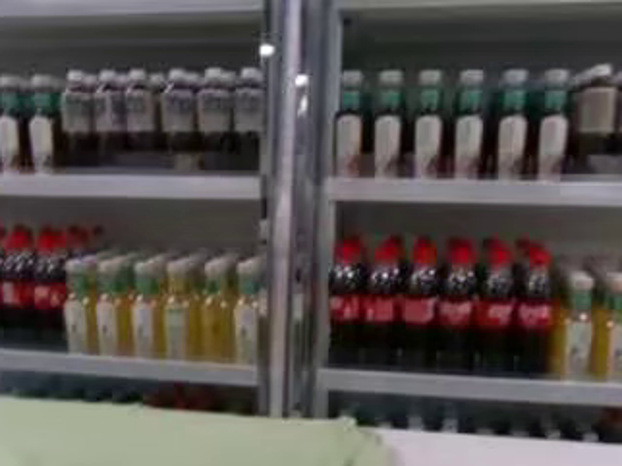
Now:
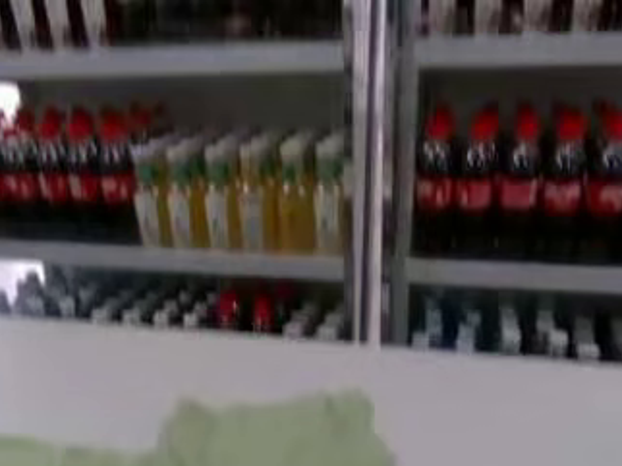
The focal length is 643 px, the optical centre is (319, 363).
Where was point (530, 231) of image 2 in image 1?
[429, 343]
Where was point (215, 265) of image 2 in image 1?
[138, 370]
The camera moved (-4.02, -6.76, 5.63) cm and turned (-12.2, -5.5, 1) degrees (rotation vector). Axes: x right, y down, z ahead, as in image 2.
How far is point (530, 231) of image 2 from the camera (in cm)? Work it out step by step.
Same point in image 1: (429, 343)
Lens distortion: small
Corrected for the turn = (429, 343) rotated by (12.2, 5.5, -1) degrees = (497, 198)
Disparity in x = 497 - 530 = -33 px
Pixels from centre = 497 - 319 = 178 px
Depth = (focal length × move right - pixels from centre × move ahead) / disparity = (643 × (-4.02) - 178 × 5.63) / (-33) = (-2584.86 - 1002.14) / (-33) = -3587 / (-33) = 108.7 cm
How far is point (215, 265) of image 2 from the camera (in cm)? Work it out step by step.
Same point in image 1: (138, 370)
Lens distortion: small
Corrected for the turn = (138, 370) rotated by (12.2, 5.5, -1) degrees = (199, 235)
Disparity in y = 235 - 265 = -30 px
Pixels from centre = 235 - 363 = -128 px
Depth = (focal length × move down - pixels from centre × move ahead) / disparity = (643 × (-6.76) - (-128) × 5.63) / (-30) = (-4346.68 - (-720.64)) / (-30) = -3626.04 / (-30) = 120.9 cm
